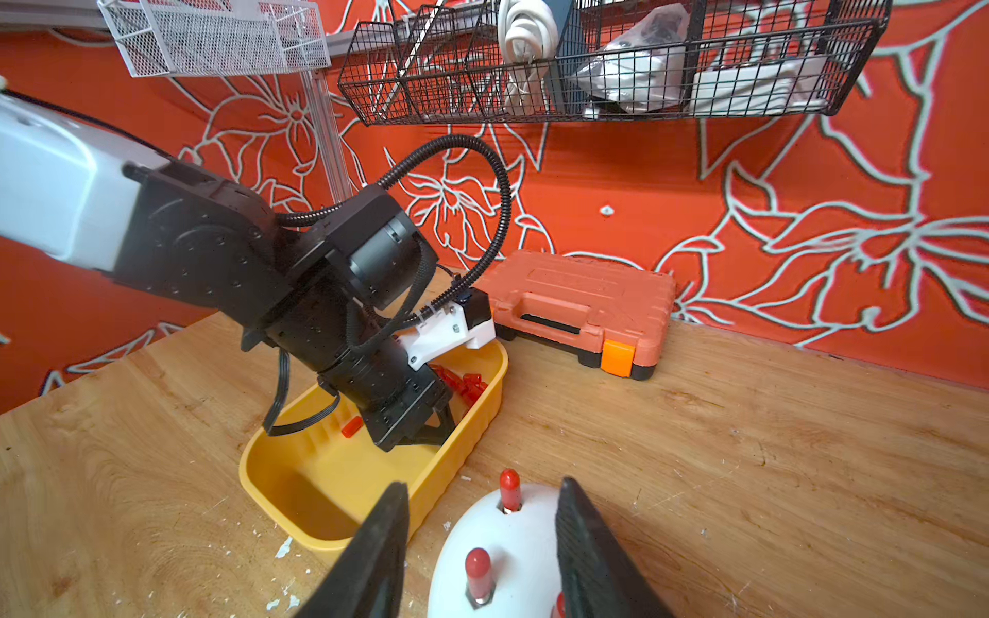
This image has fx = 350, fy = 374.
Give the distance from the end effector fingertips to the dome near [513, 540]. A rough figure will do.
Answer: 10 centimetres.
